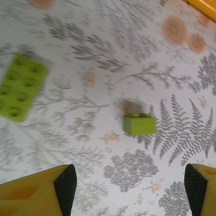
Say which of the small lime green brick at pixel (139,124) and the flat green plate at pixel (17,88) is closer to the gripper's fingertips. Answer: small lime green brick
